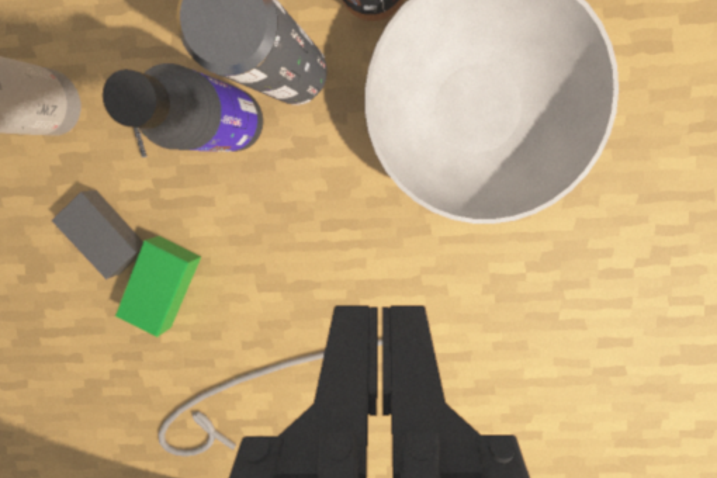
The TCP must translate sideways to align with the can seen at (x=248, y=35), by 6.6 cm left.
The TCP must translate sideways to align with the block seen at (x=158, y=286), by 19.2 cm left.
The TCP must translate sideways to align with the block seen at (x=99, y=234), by 24.2 cm left.
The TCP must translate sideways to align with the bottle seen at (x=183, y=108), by 11.5 cm left.
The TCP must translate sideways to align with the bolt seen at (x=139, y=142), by 20.4 cm left.
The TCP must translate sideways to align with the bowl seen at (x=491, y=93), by 8.9 cm right.
